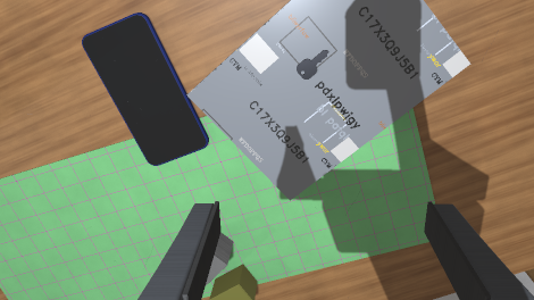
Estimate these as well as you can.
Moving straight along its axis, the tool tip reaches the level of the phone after 0.298 m.
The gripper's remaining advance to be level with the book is 0.277 m.
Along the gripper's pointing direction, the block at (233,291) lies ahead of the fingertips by 0.264 m.
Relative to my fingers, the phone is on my left.
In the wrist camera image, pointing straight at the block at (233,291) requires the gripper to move down.
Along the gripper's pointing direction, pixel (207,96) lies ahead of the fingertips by 0.279 m.
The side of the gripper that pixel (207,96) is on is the left.
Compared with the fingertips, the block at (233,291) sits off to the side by 0.080 m left.
